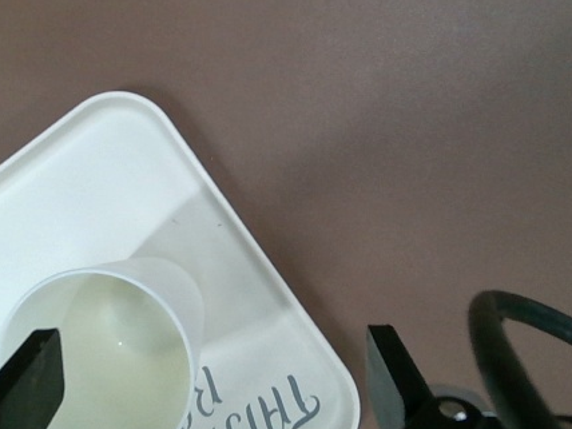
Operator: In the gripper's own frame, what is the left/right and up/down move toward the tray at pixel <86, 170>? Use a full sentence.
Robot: Lining the jaws up with the tray at pixel <86, 170> requires a translation of 2.9 in to the left and 1.3 in up.
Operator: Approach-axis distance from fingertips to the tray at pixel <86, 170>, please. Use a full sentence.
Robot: For the fingertips to be even with the tray at pixel <86, 170>, the arm must advance 4.7 in.
